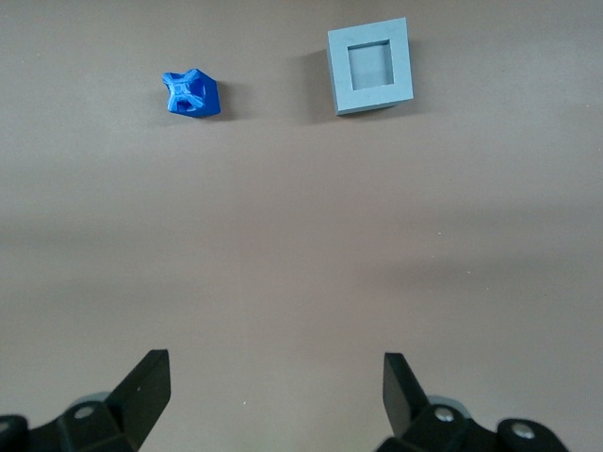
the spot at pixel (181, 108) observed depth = 44.8 centimetres
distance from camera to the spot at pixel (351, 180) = 52.6 centimetres
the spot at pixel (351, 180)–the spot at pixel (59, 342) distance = 53.1 centimetres
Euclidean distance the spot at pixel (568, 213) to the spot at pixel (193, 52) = 58.3 centimetres
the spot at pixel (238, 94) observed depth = 50.9 centimetres
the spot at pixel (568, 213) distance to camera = 52.5 centimetres
